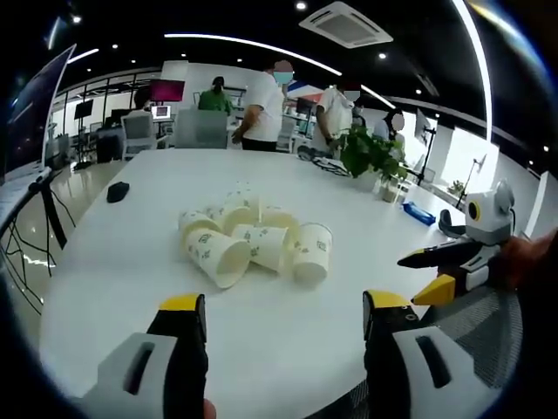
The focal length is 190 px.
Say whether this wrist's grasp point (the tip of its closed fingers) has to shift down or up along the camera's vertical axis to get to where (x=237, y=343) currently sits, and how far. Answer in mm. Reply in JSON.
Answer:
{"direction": "down", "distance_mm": 112}

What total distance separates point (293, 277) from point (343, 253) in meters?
0.139

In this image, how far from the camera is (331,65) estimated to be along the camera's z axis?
131.06 inches

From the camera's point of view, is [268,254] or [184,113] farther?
[184,113]

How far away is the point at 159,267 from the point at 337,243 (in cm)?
36.8

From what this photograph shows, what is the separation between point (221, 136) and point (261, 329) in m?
1.557

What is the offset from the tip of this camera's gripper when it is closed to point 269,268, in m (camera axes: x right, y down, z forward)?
(-0.021, 0.041, 0.152)

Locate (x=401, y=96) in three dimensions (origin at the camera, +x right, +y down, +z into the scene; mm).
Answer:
(3033, -2933, 3374)

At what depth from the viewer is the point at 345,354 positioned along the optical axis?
0.178 metres

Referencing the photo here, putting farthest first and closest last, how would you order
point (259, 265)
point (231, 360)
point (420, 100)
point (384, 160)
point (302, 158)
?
point (420, 100) → point (302, 158) → point (384, 160) → point (259, 265) → point (231, 360)

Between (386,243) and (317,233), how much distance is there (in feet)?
0.861

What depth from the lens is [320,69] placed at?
370.1cm

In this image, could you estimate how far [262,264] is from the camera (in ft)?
0.909

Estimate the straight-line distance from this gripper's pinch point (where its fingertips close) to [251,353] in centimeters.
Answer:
13.3

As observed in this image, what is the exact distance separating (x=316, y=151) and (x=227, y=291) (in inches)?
46.86

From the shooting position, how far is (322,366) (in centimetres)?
16.2

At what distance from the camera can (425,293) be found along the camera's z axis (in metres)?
0.121

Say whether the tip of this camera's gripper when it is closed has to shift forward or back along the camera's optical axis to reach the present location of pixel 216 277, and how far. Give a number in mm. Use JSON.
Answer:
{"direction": "forward", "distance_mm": 99}

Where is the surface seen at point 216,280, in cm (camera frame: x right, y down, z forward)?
(-9.2, 9.6, 22.3)

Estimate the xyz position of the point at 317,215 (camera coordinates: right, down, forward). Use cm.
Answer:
(9.3, 1.5, 50.9)

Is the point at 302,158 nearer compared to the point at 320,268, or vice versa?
the point at 320,268

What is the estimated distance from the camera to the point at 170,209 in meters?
0.387

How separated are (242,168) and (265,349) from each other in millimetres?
693

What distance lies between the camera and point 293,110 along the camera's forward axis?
3.951 meters

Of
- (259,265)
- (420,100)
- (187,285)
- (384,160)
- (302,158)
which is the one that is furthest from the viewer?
(420,100)

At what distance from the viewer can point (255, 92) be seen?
1.090 m

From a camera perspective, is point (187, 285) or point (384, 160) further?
point (384, 160)
